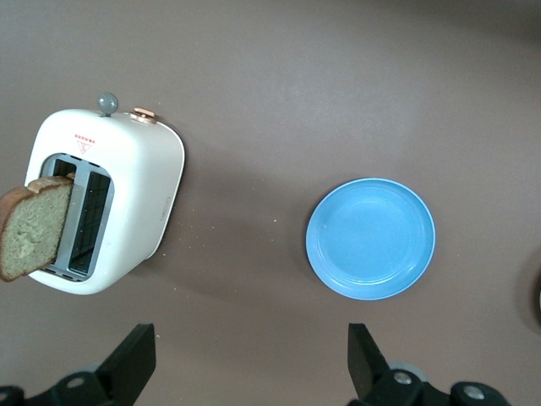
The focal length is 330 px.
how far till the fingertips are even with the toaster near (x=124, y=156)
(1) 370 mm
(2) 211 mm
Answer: (2)
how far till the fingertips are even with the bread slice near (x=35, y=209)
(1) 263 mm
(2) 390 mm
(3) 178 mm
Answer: (3)
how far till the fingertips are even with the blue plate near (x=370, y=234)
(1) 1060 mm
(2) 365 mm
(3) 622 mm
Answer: (2)
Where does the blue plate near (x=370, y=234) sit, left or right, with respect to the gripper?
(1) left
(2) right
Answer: (2)
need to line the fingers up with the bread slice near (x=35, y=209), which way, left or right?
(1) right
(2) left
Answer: (2)
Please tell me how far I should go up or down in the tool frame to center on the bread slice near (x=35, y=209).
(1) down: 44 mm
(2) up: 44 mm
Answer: (2)
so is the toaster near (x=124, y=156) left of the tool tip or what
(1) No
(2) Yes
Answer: (2)
